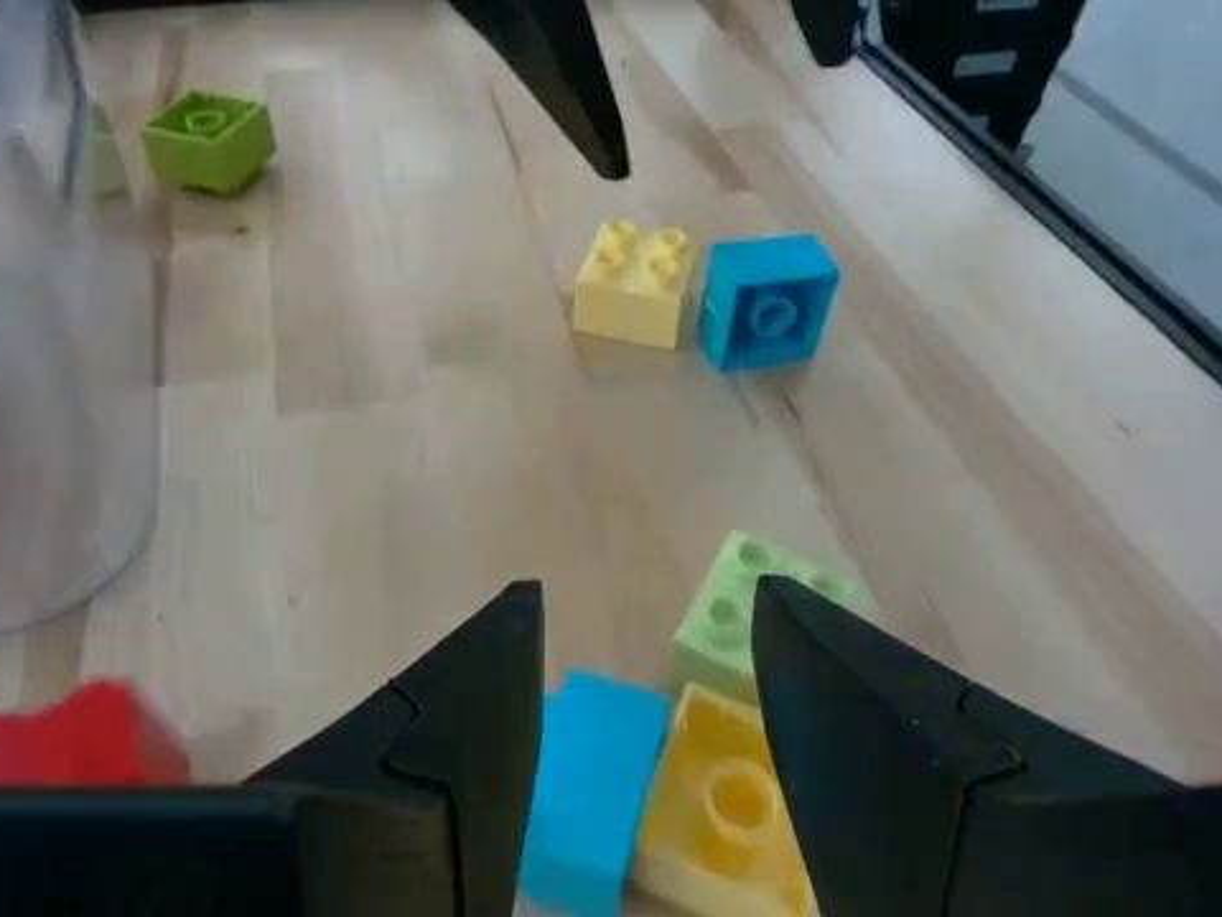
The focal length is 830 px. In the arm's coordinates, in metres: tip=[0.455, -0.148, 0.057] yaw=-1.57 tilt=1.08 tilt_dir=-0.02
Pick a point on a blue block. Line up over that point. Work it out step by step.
Blue block: pixel (594, 762)
Where the gripper would land: (630, 735)
Offset right in the picture ~ -0.006 m
Offset up in the picture ~ -0.004 m
Picture right, in the arm's axes = (cos(yaw), sin(yaw)) = (cos(-1.57), sin(-1.57)) = (0.001, -1.000)
Picture up, in the arm's axes = (-sin(yaw), cos(yaw)) = (1.000, 0.001)
Move = offset right * picture right + offset up * picture up = -0.006 * (0.001, -1.000) + (-0.004) * (1.000, 0.001) = (-0.004, 0.006) m
Target = tip + move = (0.455, -0.148) + (-0.004, 0.006) = (0.451, -0.142) m
Length of the move = sqrt((-0.004)**2 + 0.006**2) = 0.007 m
Already lined up (within 0.02 m)? 0.007 < 0.02, so yes
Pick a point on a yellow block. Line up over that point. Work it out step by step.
Yellow block: pixel (726, 803)
Where the gripper would land: (630, 735)
Offset right in the picture ~ 0.018 m
Offset up in the picture ~ -0.007 m
Picture right, in the arm's axes = (cos(yaw), sin(yaw)) = (cos(-1.57), sin(-1.57)) = (0.001, -1.000)
Picture up, in the arm's axes = (-sin(yaw), cos(yaw)) = (1.000, 0.001)
Move = offset right * picture right + offset up * picture up = 0.018 * (0.001, -1.000) + (-0.007) * (1.000, 0.001) = (-0.007, -0.018) m
Target = tip + move = (0.455, -0.148) + (-0.007, -0.018) = (0.448, -0.166) m
Length of the move = sqrt((-0.007)**2 + (-0.018)**2) = 0.019 m
Already lined up (within 0.02 m)? 0.019 < 0.02, so yes
